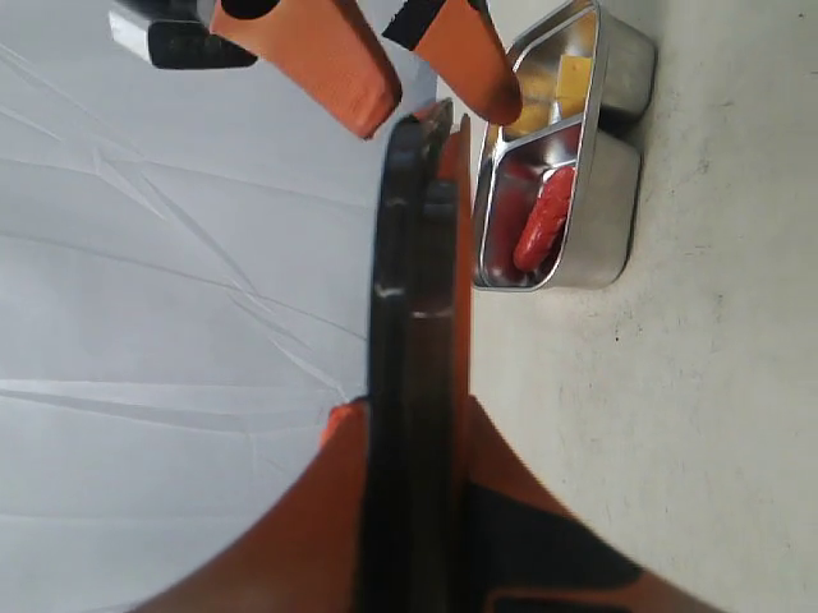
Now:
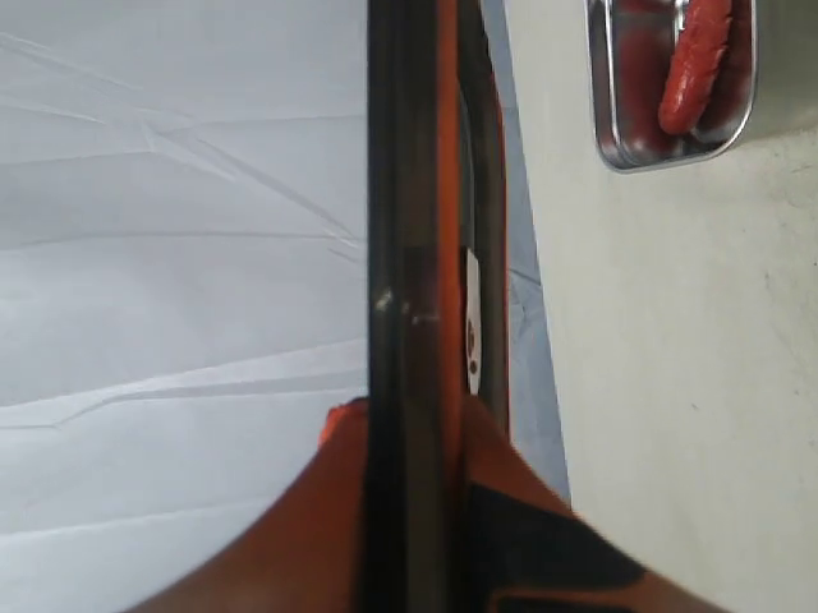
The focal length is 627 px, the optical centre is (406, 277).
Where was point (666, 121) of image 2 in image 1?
[517, 259]
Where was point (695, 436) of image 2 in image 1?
hidden
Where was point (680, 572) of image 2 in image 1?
out of view
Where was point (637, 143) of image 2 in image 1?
[495, 270]
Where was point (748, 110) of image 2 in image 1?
[557, 263]
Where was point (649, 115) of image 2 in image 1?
[508, 252]
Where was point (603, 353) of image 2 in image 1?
hidden
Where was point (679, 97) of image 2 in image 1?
[528, 244]
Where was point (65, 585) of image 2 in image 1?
out of view
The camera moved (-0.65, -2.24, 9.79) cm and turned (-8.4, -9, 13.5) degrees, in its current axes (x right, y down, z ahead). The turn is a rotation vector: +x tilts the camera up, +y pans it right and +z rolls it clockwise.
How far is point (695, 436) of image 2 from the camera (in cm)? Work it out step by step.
In image 1: hidden, so can't triangulate
Depth by eye: about 45.6 cm
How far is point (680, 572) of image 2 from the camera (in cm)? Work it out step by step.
In image 1: out of view, so can't triangulate
Depth by eye: about 49.3 cm
